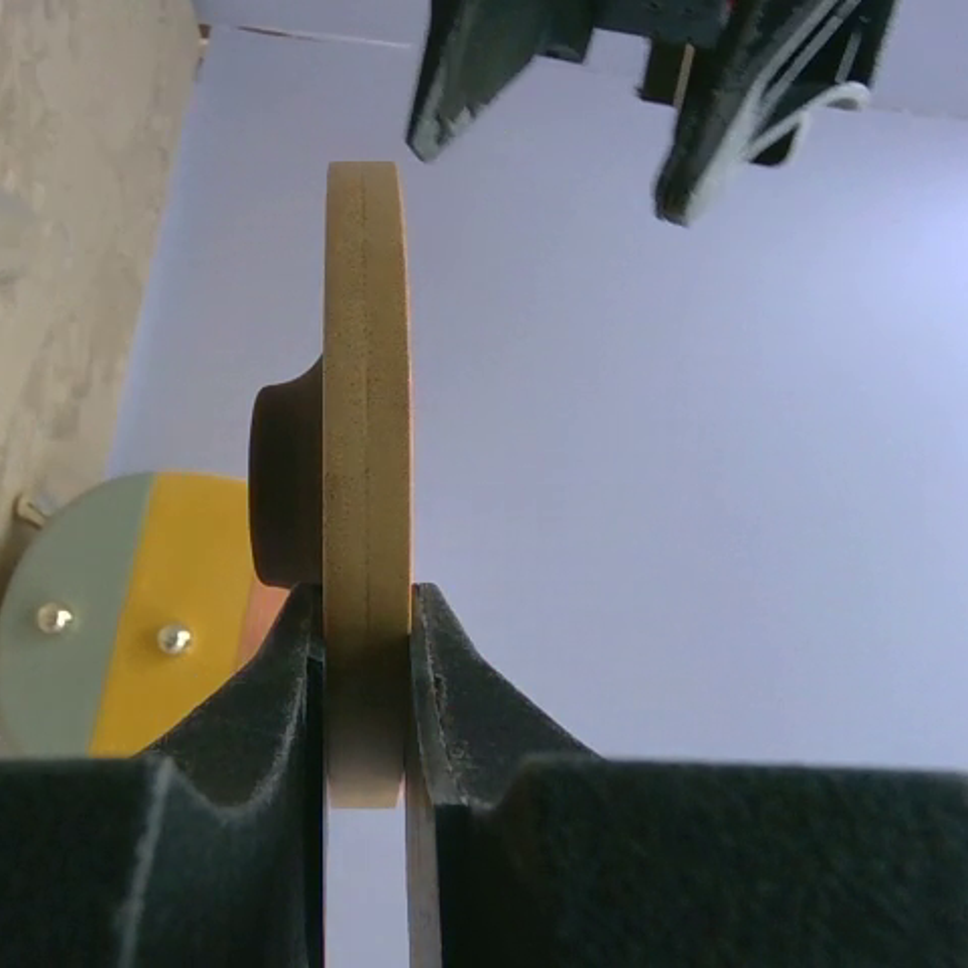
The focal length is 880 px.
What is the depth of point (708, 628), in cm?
74.4
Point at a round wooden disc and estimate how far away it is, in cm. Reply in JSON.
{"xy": [368, 357], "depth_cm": 11.3}
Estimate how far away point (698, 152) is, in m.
0.17
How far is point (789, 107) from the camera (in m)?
0.20
